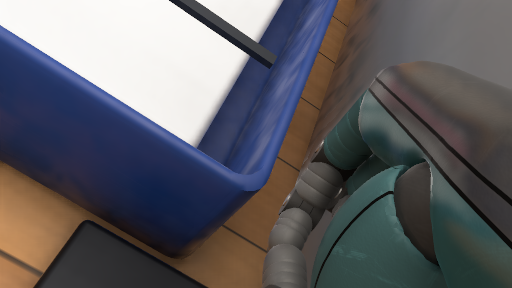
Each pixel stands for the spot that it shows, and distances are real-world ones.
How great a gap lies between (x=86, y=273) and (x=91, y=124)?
97 millimetres

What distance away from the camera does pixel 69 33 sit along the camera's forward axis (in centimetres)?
32.9

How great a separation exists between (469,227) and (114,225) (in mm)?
283

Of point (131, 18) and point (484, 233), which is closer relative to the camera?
point (484, 233)

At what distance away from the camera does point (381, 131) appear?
11.3 centimetres

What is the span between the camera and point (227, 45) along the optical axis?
411mm

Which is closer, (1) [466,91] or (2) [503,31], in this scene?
(1) [466,91]

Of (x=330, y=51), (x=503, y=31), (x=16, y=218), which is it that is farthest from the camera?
(x=330, y=51)

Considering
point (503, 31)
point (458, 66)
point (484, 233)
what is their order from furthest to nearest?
point (458, 66) → point (503, 31) → point (484, 233)

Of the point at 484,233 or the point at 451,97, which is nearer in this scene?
the point at 484,233

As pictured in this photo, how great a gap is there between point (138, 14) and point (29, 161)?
157mm

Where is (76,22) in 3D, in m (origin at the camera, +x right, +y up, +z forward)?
(-0.137, 0.093, 0.338)

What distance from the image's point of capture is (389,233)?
0.086 metres

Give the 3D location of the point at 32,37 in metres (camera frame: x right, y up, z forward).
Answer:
(-0.158, 0.075, 0.312)

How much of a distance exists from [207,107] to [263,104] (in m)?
0.059

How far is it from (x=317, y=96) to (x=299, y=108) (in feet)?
0.132

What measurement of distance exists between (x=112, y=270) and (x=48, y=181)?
3.00 inches

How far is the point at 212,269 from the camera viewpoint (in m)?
0.339

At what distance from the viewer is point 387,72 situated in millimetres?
128

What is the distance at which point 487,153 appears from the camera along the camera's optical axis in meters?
0.071

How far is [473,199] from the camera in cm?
6.8

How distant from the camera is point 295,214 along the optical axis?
0.170 m

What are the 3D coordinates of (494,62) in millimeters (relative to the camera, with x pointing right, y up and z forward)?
(125, 43, 232)
